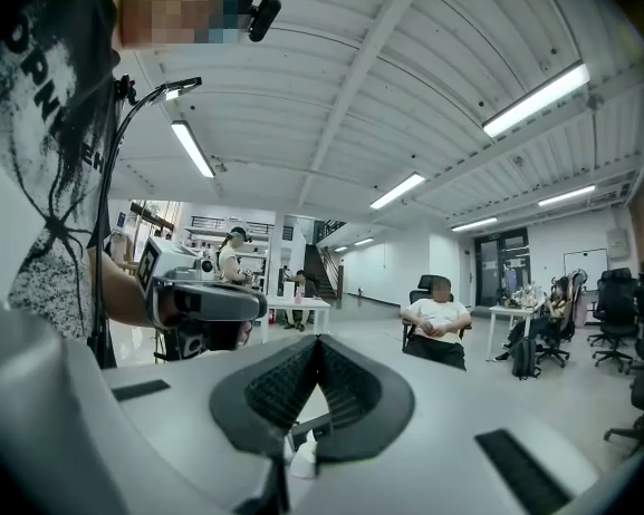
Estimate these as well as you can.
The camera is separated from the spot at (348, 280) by 266.1 in.
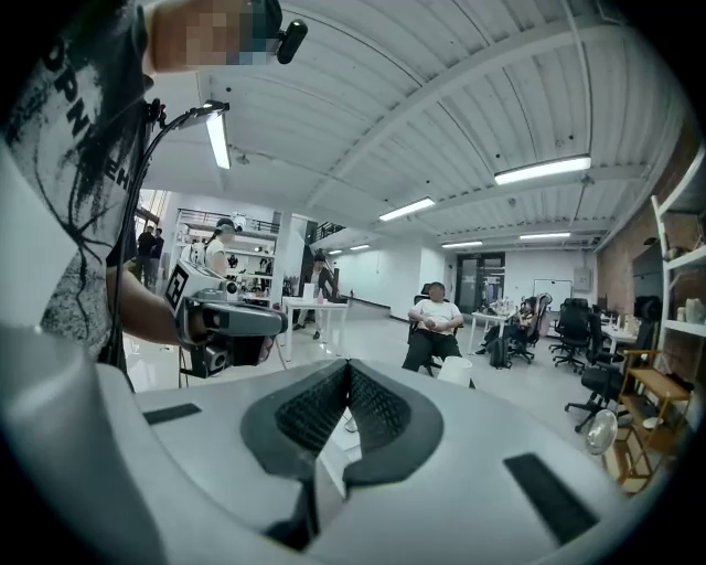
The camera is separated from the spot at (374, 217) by 171.5 in.
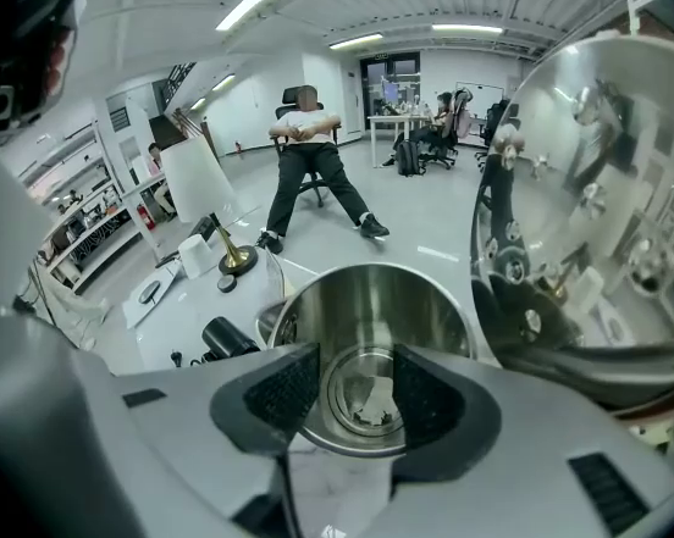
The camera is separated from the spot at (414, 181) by 79.8 in.
